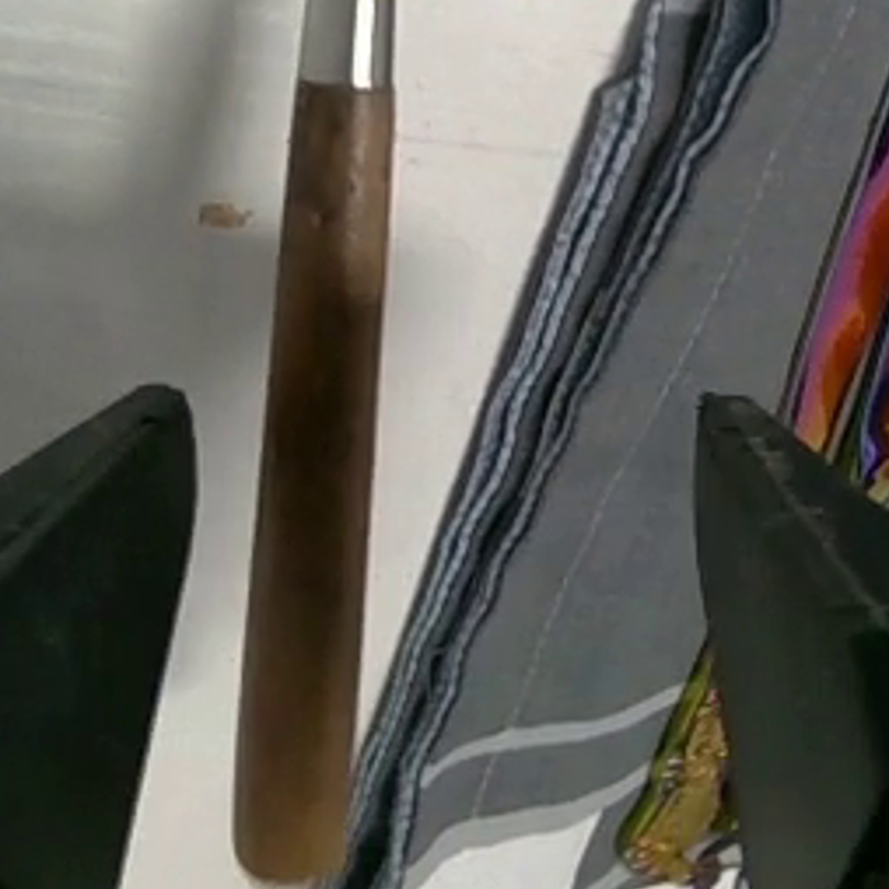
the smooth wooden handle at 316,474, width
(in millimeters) I'd estimate 12mm.
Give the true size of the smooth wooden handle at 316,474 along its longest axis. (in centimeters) close to 9.4cm
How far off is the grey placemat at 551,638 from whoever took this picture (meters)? Around 0.239m.
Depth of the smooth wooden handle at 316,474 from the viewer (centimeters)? Around 15.1cm.
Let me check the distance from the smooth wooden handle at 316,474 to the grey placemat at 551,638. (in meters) My estimate is 0.101m.
